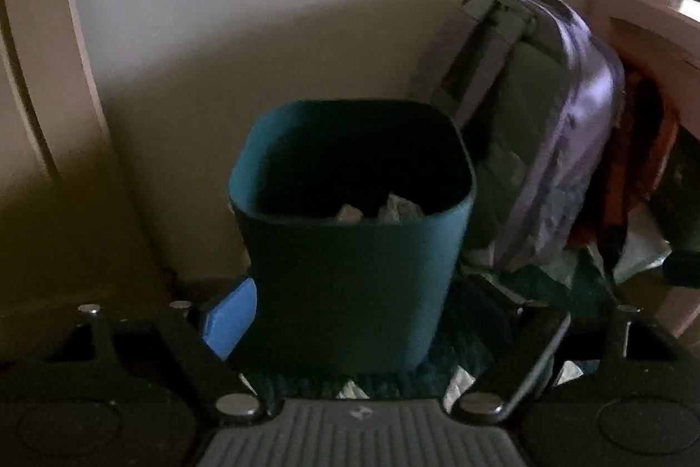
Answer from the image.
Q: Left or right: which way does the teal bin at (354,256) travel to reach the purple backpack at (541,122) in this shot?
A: right
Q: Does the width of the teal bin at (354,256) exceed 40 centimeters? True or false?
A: false
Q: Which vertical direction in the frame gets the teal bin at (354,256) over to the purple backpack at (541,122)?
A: up
